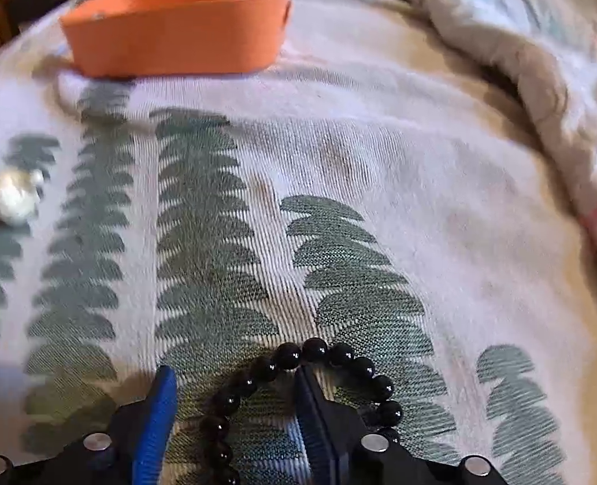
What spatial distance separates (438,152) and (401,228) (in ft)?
0.236

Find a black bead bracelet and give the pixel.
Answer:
[239, 435]

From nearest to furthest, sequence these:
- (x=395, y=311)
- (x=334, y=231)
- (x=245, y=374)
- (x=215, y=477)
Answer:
(x=215, y=477) < (x=245, y=374) < (x=395, y=311) < (x=334, y=231)

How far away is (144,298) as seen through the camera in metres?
0.139

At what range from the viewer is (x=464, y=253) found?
0.604ft

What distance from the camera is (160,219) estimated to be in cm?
17.0

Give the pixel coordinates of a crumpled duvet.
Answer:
(557,59)

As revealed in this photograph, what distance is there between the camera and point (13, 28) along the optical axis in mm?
917

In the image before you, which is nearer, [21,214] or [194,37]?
[21,214]

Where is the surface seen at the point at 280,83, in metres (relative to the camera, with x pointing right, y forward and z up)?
(-0.010, 0.259, 0.123)

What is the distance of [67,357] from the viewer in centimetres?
11.7

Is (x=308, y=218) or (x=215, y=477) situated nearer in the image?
(x=215, y=477)

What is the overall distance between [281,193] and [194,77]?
15.0 cm

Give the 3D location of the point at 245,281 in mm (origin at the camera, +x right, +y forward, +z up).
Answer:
(-22, 144, -16)

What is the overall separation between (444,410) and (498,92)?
0.341 meters

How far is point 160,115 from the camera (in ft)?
0.649

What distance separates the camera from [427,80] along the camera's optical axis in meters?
0.297

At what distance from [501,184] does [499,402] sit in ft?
0.516

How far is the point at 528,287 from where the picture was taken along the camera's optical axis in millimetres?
176
